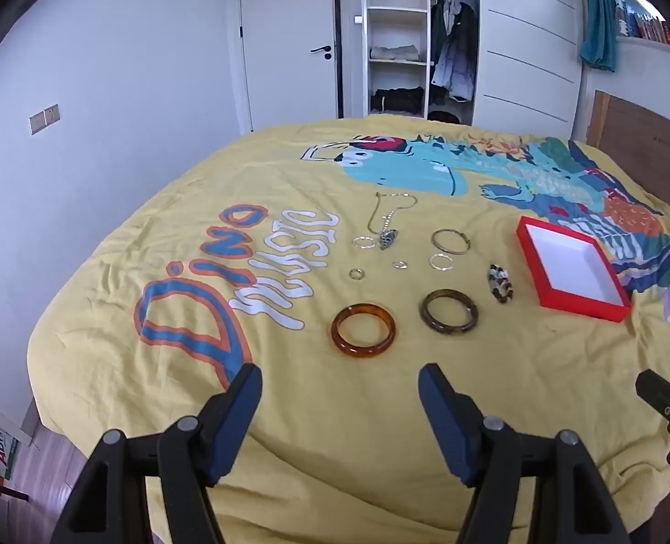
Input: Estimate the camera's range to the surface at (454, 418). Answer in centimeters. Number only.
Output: 7.3
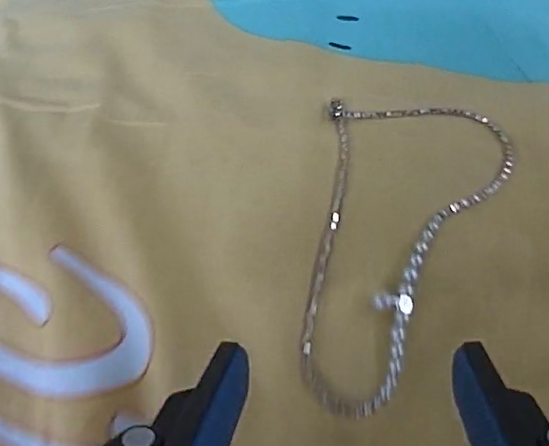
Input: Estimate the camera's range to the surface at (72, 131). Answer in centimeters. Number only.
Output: 21.2
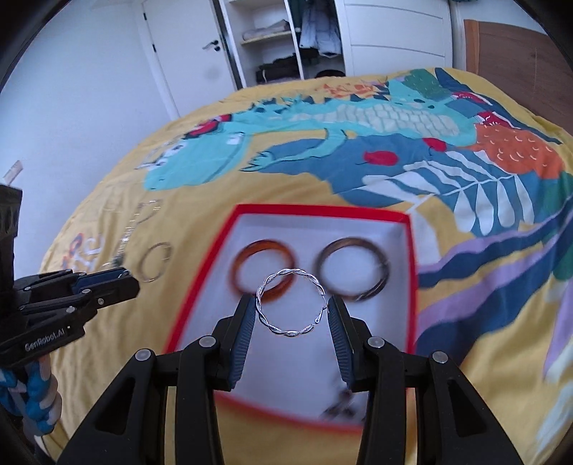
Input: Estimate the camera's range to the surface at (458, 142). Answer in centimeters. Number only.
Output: 33.6
